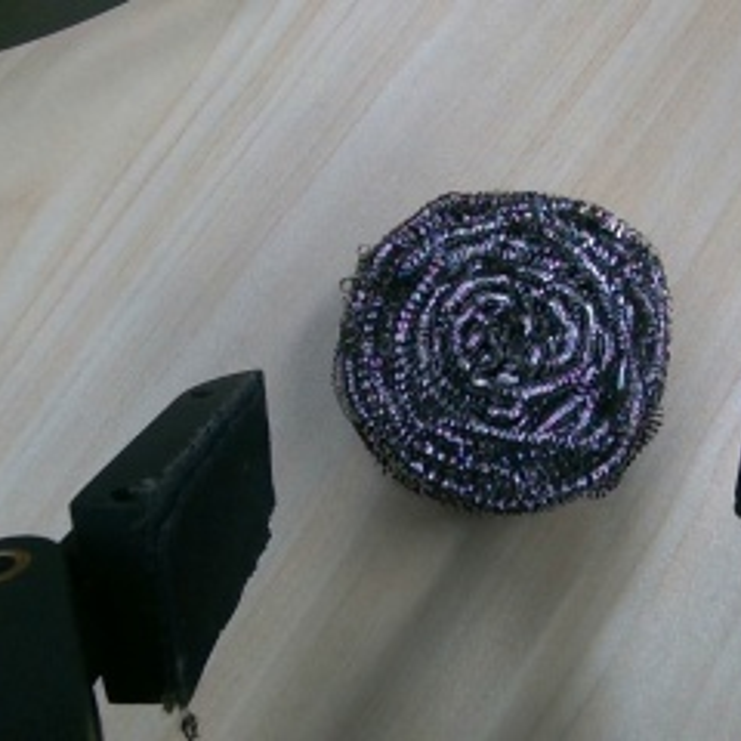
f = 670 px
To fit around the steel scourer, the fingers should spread 5.4 cm.
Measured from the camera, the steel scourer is 10.5 cm away.
